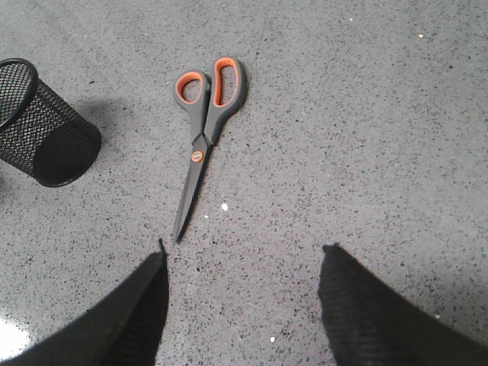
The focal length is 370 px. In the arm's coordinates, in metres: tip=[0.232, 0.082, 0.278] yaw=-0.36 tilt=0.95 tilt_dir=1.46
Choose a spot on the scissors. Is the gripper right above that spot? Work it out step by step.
Scissors: at (202, 137)
Going straight down, the gripper lands at: (329, 342)
Gap right in the image ≈ -0.090 m
Gap up in the image ≈ 0.181 m
Image right, in the arm's axes = (cos(yaw), sin(yaw)) = (cos(-0.36), sin(-0.36)) = (0.936, -0.352)
Image up, in the arm's axes = (-sin(yaw), cos(yaw)) = (0.352, 0.936)
Move = gap right · image right + gap up · image up = -0.090 · (0.936, -0.352) + 0.181 · (0.352, 0.936) = (-0.021, 0.201) m
Target = tip + move = (0.232, 0.082) + (-0.021, 0.201) = (0.211, 0.283) m
Length of the move = √((-0.021)² + 0.201²) = 0.202 m
Lined up (within 0.02 m)? 0.202 ≥ 0.02, so no
